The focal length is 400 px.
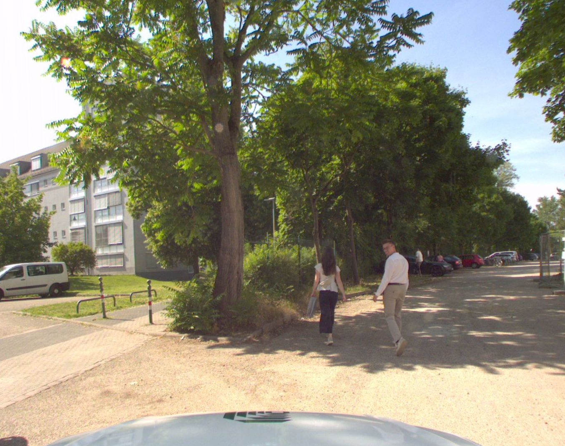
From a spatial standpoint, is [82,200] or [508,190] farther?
[508,190]

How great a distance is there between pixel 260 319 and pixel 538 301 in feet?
27.4

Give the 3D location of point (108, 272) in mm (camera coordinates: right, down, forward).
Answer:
(-17690, 4909, 39212)

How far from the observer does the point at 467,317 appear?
30.3 feet

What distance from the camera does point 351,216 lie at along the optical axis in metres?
19.5

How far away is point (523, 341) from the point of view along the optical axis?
6.84 m

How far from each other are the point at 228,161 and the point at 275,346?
3774 millimetres

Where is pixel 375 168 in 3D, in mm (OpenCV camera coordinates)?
(3663, -2152, 17059)

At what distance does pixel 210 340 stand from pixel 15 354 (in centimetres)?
334

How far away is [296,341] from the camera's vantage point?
7185 mm

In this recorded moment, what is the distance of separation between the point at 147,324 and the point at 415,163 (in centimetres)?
1263

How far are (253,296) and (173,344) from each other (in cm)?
211

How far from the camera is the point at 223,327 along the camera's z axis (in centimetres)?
778

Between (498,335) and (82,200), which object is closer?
(498,335)

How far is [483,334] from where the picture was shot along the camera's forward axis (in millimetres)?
7430

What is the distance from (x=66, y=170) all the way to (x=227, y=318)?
205 inches

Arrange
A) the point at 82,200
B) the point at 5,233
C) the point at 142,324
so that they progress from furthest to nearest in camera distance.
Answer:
the point at 82,200 → the point at 5,233 → the point at 142,324

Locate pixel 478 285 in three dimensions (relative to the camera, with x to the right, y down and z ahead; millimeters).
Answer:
(8018, 2634, 17384)

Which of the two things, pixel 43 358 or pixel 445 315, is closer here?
pixel 43 358

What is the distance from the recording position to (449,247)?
52.4 meters

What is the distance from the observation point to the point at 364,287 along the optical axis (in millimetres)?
16259

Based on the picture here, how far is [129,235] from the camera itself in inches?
1495

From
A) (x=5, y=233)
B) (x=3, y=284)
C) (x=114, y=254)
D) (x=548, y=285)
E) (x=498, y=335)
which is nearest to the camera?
(x=498, y=335)
